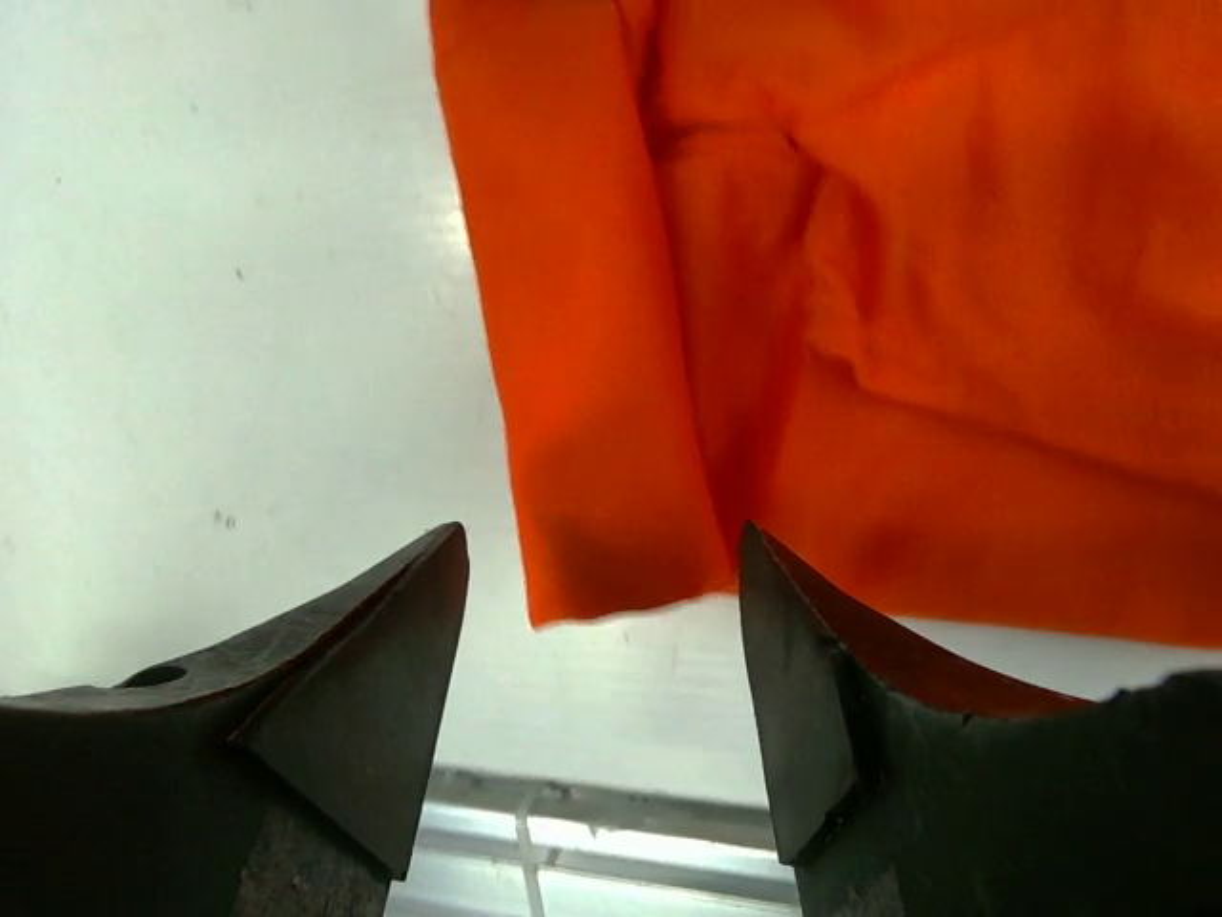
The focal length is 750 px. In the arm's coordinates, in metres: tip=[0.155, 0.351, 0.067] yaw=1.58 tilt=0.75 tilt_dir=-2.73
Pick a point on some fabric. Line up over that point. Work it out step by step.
Fabric: at (854, 276)
Spot straight below the gripper: (644, 512)
Error right in the image: about 0.041 m
Error up in the image: about 0.054 m
Image right, in the arm's axes = (cos(yaw), sin(yaw)) = (cos(1.58), sin(1.58)) = (-0.009, 1.000)
Image up, in the arm's axes = (-sin(yaw), cos(yaw)) = (-1.000, -0.009)
Move = error right * image right + error up * image up = 0.041 * (-0.009, 1.000) + 0.054 * (-1.000, -0.009) = (-0.054, 0.041) m
New position = tip + move = (0.155, 0.351) + (-0.054, 0.041) = (0.101, 0.392) m
Length of the move = sqrt((-0.054)^2 + 0.041^2) = 0.068 m
Lined up already (within 0.02 m)? 0.068 >= 0.02, so no
